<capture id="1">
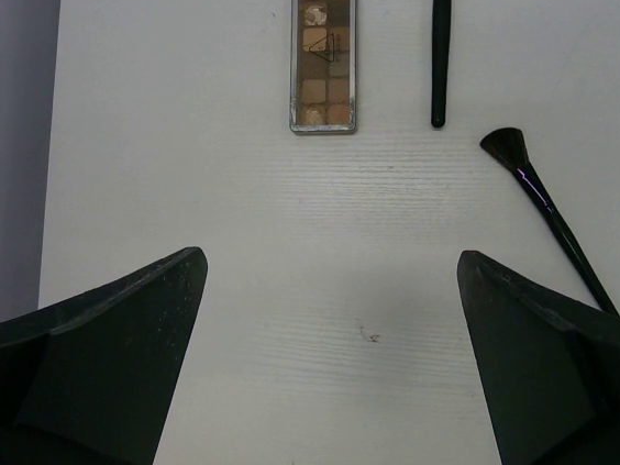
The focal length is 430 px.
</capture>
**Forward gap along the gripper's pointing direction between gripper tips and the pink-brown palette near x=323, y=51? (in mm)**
224

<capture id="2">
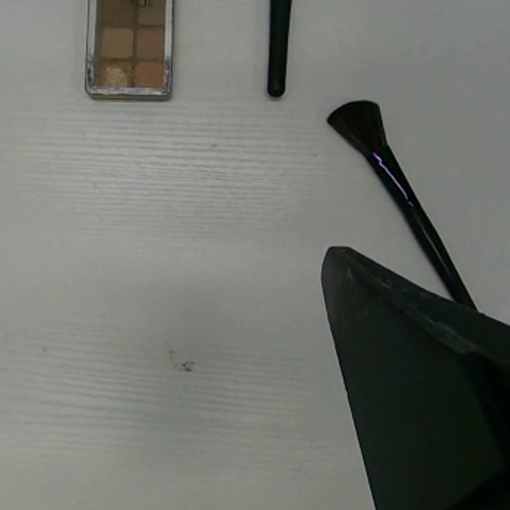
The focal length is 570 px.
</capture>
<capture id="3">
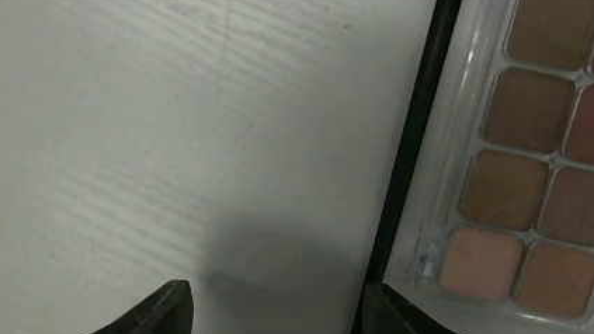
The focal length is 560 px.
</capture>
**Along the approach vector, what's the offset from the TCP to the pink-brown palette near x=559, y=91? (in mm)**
34

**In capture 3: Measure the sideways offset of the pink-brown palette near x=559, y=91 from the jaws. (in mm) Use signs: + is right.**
+73

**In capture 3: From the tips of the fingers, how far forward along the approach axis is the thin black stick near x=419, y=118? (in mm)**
33

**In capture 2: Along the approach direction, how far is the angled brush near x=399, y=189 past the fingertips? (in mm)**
128

